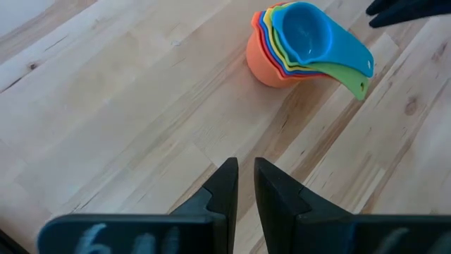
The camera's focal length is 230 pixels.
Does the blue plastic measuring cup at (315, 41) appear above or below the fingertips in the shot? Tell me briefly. The blue plastic measuring cup at (315, 41) appears above the fingertips in the shot.
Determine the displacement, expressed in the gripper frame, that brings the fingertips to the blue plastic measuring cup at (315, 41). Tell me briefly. Go 8.5 cm right, 6.1 cm up and 16.8 cm forward.
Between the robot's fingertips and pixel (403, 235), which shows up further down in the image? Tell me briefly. Pixel (403, 235) is further down in the image.
